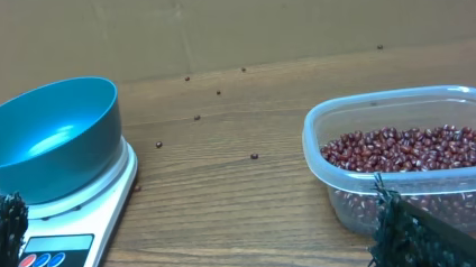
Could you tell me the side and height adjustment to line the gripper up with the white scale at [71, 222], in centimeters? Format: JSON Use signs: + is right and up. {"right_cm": -12.7, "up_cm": -19.1}
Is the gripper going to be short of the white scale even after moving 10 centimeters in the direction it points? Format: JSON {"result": true}
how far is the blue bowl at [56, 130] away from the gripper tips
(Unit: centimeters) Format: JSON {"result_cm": 40.4}
